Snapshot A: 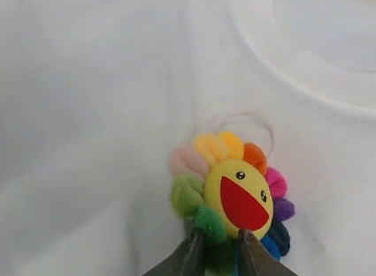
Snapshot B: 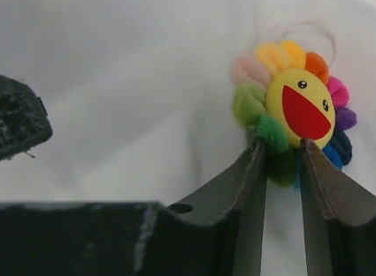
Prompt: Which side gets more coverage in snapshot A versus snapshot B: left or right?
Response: right

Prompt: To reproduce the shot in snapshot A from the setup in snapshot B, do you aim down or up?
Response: up

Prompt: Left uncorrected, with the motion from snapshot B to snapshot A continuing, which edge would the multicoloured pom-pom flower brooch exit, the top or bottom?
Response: bottom

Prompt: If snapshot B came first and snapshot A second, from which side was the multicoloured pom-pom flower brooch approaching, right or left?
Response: right

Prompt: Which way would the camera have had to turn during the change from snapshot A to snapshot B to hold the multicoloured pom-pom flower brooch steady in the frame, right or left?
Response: right

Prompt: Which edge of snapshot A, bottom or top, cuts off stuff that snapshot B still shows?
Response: bottom

